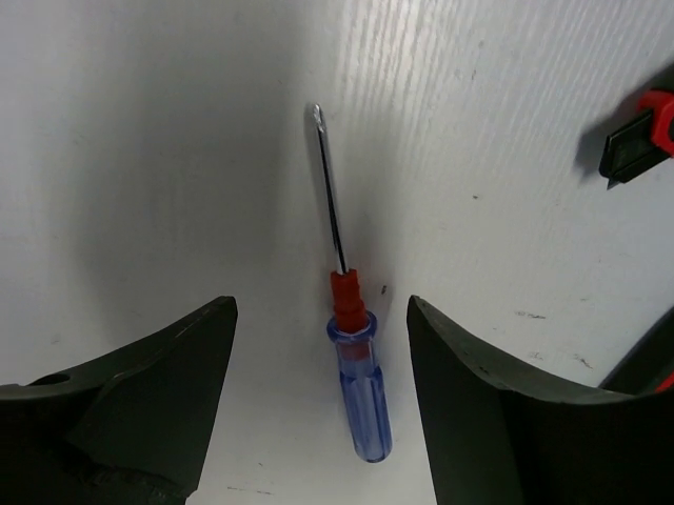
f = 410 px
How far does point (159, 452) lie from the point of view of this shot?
86 mm
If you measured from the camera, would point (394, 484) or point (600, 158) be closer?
point (600, 158)
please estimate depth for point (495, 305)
179 mm
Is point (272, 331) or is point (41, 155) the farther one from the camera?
point (272, 331)
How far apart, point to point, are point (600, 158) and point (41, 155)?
197 mm
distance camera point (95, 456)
64 mm
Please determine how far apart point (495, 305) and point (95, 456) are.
157 mm
